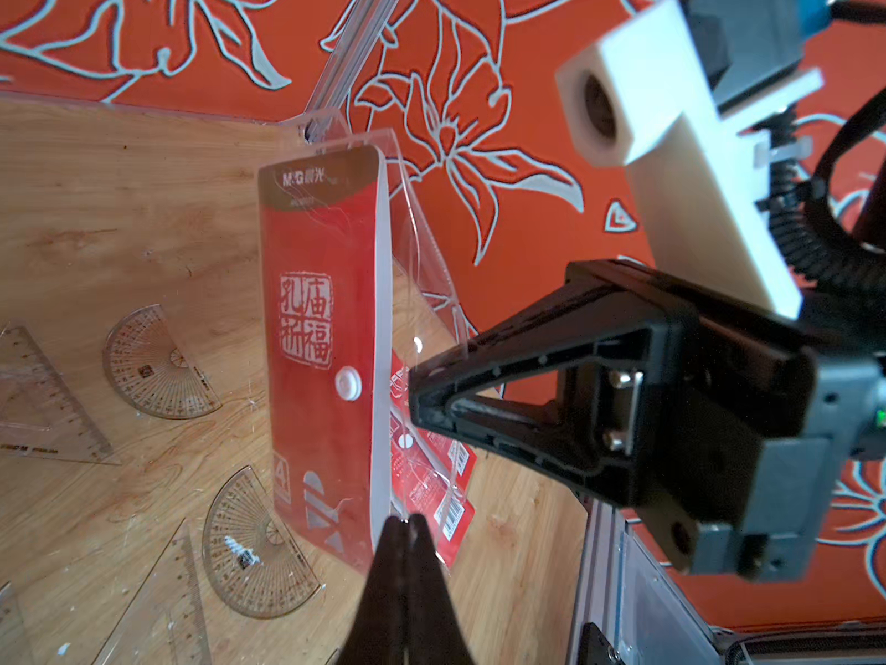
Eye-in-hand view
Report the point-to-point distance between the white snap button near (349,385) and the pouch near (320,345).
19 millimeters
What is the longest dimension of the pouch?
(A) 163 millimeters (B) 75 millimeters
(A) 163 millimeters
